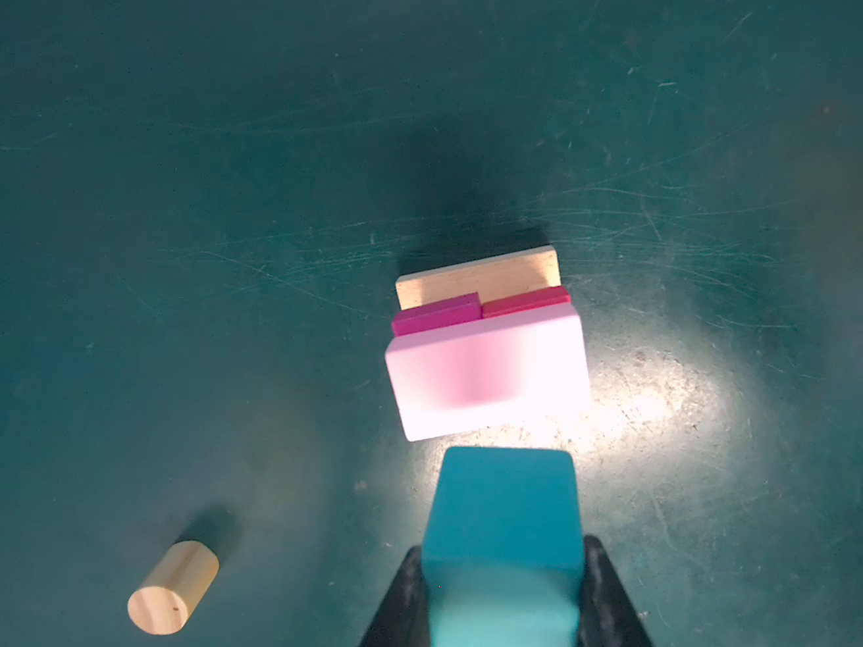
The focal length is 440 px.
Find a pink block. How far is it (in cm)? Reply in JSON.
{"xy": [498, 370], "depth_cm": 13.6}
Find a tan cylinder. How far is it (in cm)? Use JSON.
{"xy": [164, 601], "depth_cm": 22.7}
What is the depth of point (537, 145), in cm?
20.2
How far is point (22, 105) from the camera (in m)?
0.191
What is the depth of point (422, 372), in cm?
13.6
